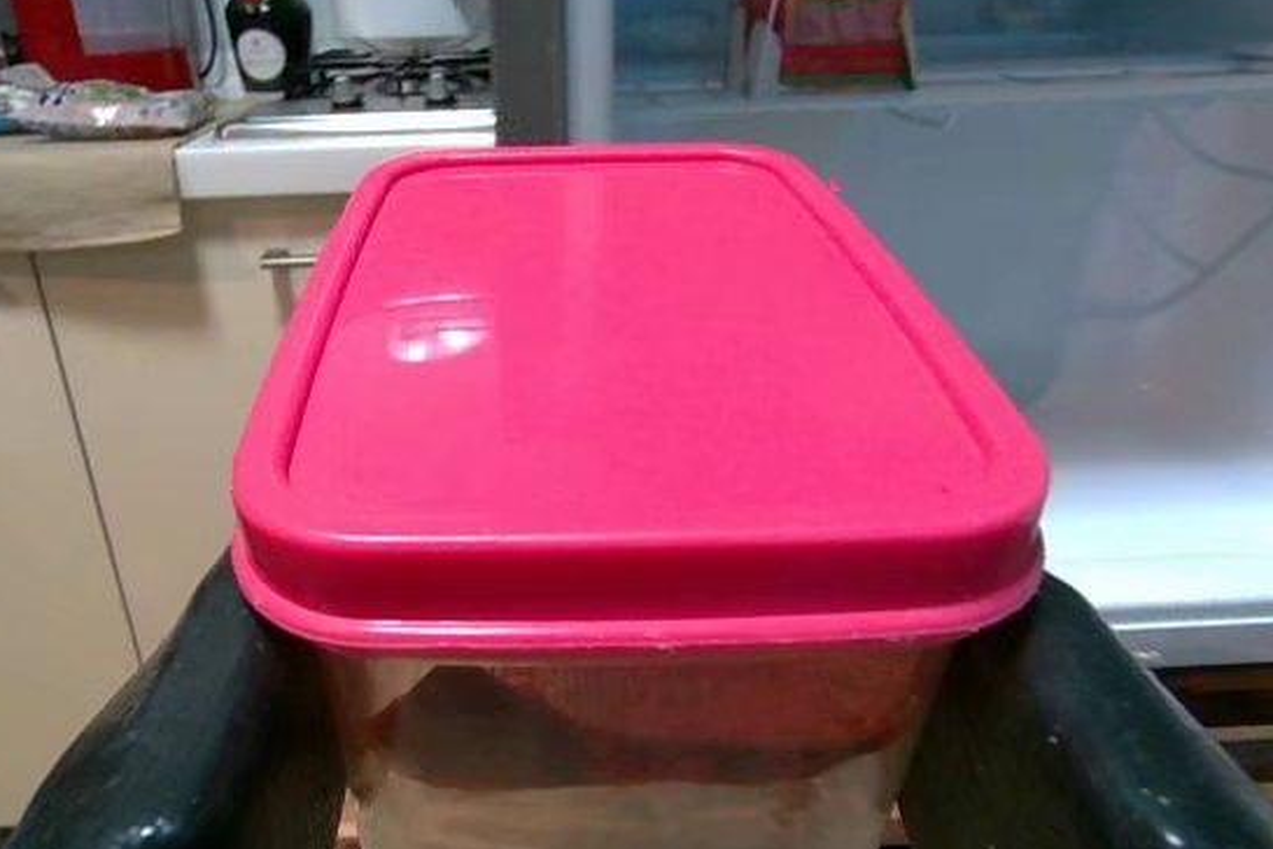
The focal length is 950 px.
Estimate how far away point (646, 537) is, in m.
0.062
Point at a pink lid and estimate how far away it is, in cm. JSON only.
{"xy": [595, 400], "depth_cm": 7.9}
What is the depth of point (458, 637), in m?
0.065
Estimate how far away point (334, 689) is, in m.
0.074
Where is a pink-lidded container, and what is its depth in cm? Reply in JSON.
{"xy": [637, 497], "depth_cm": 6.6}
